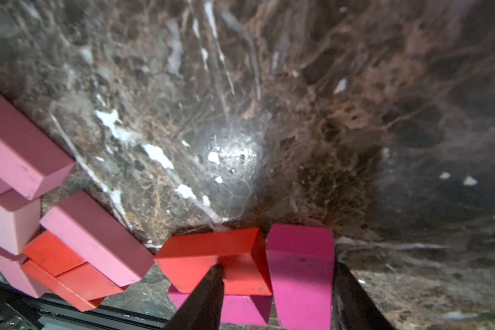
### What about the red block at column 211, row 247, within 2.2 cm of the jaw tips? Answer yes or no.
no

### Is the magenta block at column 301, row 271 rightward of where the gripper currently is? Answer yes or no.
yes

